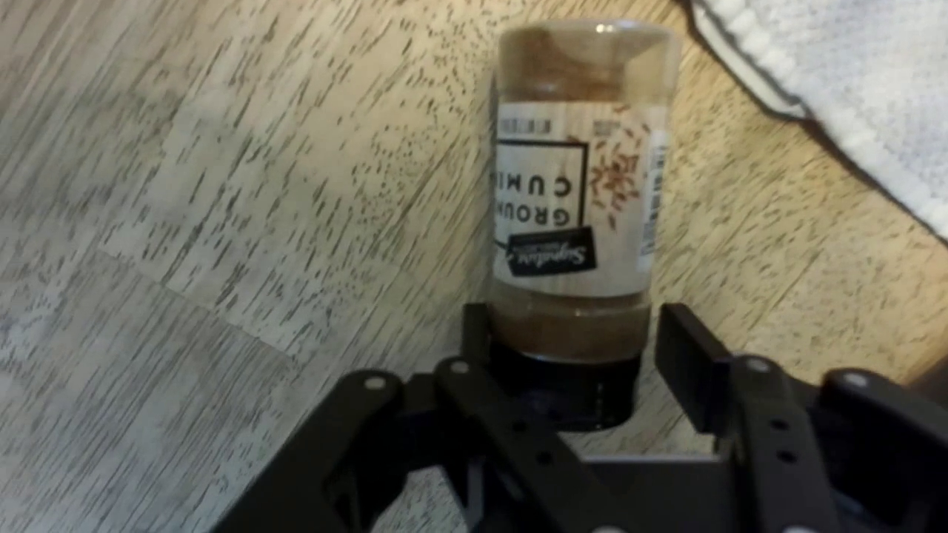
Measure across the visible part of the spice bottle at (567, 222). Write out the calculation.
True size ≈ 4.2 cm
Endpoints: (494, 214), (654, 232)
Size in the image = √((654 - 494)² + (232 - 214)²) = 161 px
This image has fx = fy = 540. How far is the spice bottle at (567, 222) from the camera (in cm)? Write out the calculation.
Distance from the camera = focal length · true size / size in the image = 540 · 4.2 / 161 = 14.1 cm
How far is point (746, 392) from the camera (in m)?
0.109
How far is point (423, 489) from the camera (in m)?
0.194
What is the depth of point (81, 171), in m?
0.155
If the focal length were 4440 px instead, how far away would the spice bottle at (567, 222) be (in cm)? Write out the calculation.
Distance from the camera = focal length · true size / size in the image = 4440 · 4.2 / 161 = 115.8 cm
